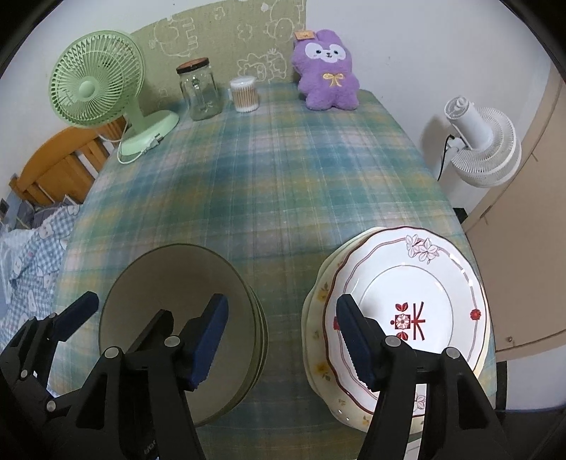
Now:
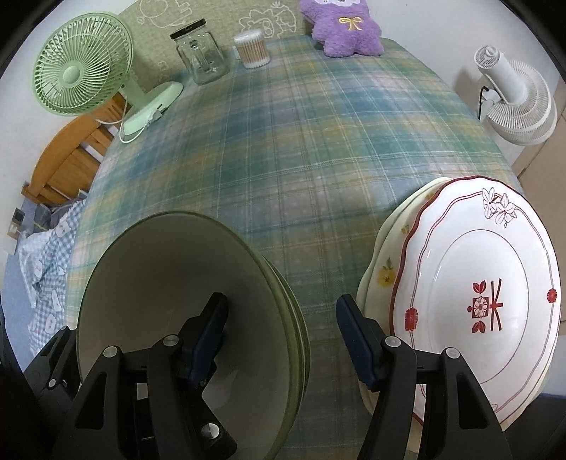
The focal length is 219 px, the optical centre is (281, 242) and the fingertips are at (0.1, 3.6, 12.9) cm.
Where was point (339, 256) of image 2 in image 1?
[294, 282]
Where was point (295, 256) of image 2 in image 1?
[262, 280]
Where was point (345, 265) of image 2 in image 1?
[299, 289]
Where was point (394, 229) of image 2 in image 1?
[333, 263]
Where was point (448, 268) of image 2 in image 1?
[373, 292]
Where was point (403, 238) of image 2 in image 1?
[336, 270]
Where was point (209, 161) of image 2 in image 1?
[200, 198]
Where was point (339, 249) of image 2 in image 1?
[295, 277]
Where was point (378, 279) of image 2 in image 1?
[318, 296]
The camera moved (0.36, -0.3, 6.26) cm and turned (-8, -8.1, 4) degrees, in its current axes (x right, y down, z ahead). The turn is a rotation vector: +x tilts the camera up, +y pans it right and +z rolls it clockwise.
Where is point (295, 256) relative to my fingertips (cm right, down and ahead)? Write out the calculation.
Match in image 1: (262, 280)
Lens distortion: small
Without the rotation = (262, 280) rotated by (8, 8.1, -4) degrees = (295, 249)
Shift in y = 249 - 256 = -7 px, too small to triangulate
Depth ≈ 17.0 cm
Right of the camera = (x - centre x) × depth / focal length = (295 - 281) × 17.0 / 219 = 1.1 cm
Down from the camera = (y - centre y) × depth / focal length = (256 - 242) × 17.0 / 219 = 1.1 cm
From the fingertips = (right, down, depth) - fingertips = (1.1, 1.1, 17.0) - (0.1, 3.6, 12.9) = (1.0, -2.5, 4.1) cm
Is that point where the fingertips would close? no
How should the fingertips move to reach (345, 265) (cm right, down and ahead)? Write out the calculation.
Match in image 1: (299, 289)
Lens distortion: too large to triangulate
Depth ≈ 15.8 cm
Right of the camera ≈ 4.8 cm
Down from the camera ≈ 1.7 cm
From the fingertips = (right, down, depth) - fingertips = (4.8, 1.7, 15.8) - (0.1, 3.6, 12.9) = (4.7, -1.9, 2.9) cm
Is that point where the fingertips would close? no
